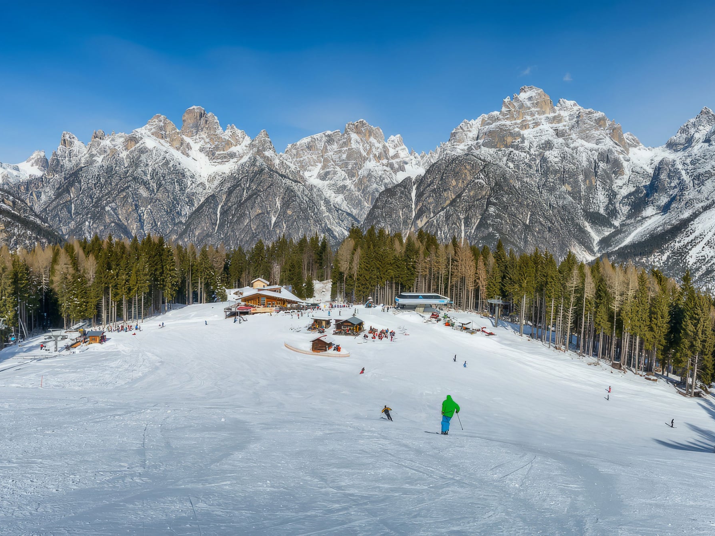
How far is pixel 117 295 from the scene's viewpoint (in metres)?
66.4

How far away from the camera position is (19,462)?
962cm

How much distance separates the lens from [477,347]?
52.0 m

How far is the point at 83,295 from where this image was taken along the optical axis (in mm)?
64467

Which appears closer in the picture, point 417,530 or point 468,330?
point 417,530

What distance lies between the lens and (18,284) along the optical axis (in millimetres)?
60992

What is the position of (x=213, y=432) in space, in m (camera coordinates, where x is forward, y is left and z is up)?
(14.40, 5.10, -5.82)

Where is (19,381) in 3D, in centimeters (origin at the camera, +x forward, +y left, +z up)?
(2645, 2202, -742)

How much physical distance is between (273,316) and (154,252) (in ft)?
96.8

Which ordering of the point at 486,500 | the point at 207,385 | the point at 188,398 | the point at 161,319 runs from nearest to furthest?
1. the point at 486,500
2. the point at 188,398
3. the point at 207,385
4. the point at 161,319

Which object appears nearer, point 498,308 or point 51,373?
point 51,373

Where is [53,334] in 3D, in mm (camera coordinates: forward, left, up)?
(51803, 38856, -8518)

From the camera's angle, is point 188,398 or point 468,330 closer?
point 188,398

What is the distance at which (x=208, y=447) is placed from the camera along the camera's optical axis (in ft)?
40.0

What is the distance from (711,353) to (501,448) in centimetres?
4855

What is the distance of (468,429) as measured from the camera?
19.9 meters

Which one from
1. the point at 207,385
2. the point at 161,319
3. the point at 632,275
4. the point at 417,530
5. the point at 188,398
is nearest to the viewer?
the point at 417,530

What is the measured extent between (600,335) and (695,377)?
43.0 feet

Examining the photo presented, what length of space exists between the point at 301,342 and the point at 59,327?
53502 mm

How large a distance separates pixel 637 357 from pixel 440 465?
5363 centimetres

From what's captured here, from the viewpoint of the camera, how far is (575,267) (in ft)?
210

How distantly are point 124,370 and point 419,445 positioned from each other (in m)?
29.5

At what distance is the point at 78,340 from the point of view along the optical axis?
161ft
